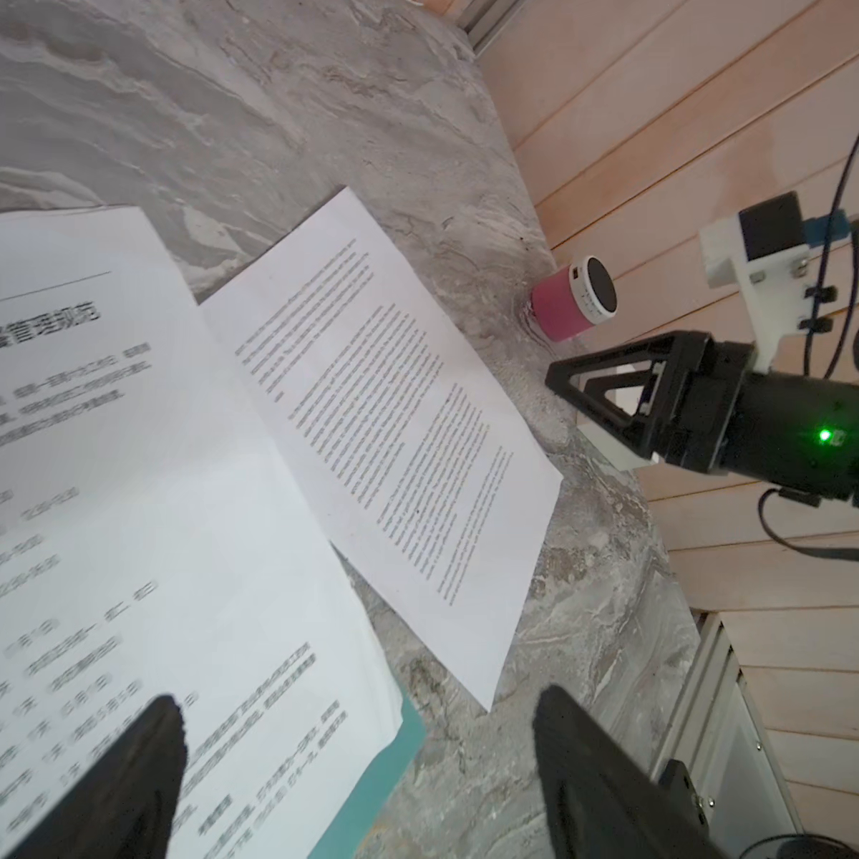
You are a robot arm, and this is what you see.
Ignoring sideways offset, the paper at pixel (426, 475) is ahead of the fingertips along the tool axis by 23.0 centimetres.
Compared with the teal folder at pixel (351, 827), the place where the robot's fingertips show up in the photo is higher.
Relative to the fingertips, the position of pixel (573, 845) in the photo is lower.
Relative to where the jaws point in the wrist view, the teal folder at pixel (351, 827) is 18.4 centimetres down.
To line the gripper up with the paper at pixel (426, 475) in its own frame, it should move 5.2 centimetres right and 8.3 centimetres down.
